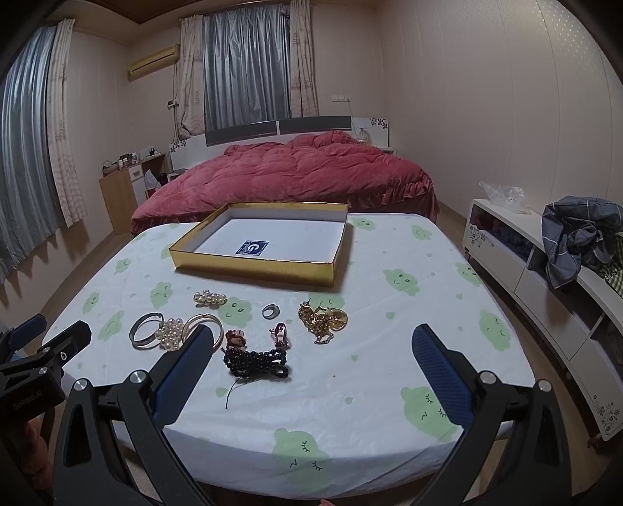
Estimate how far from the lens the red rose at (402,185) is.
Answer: I don't see any red rose in this image.
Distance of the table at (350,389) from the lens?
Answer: 20.6 centimetres
